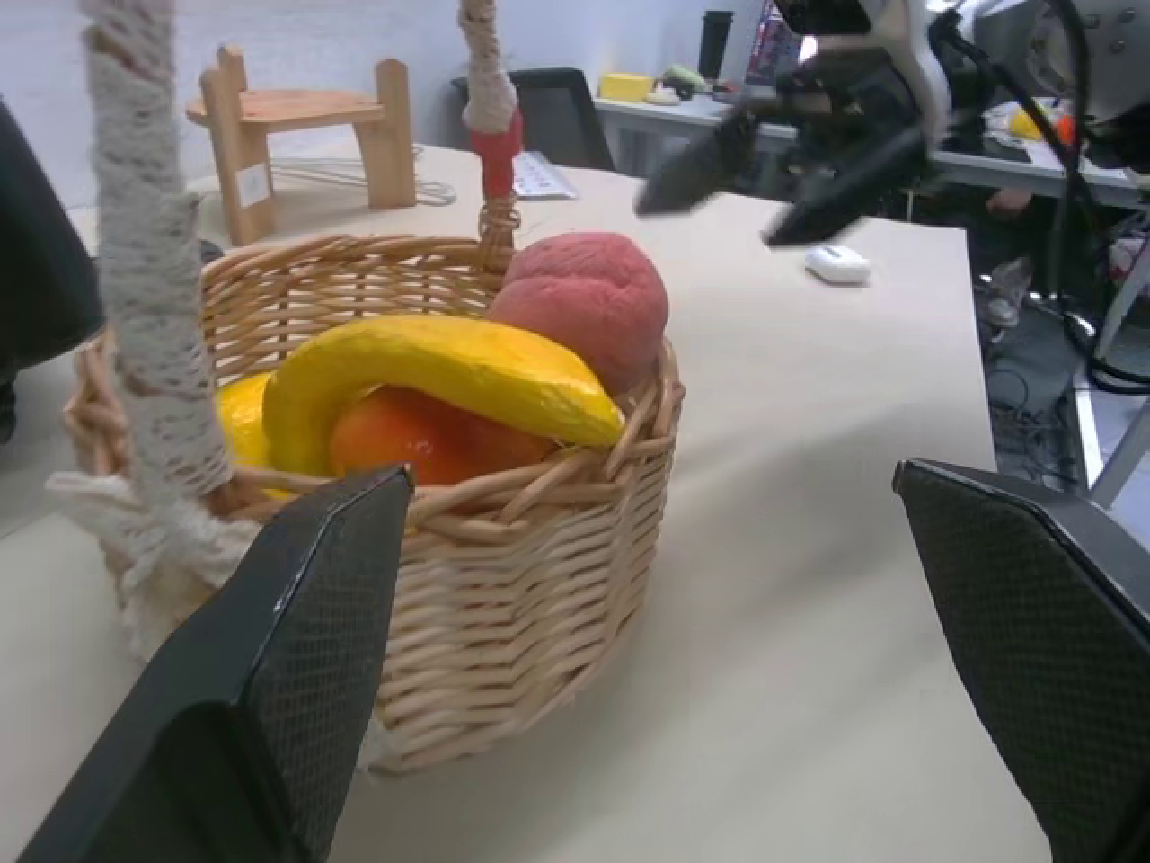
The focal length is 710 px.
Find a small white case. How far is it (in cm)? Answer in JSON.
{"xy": [840, 265], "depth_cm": 57.8}
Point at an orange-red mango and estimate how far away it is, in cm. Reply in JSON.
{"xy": [417, 437], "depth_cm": 20.9}
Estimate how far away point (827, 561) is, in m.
0.30
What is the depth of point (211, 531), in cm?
15.0
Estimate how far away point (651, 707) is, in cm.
23.8
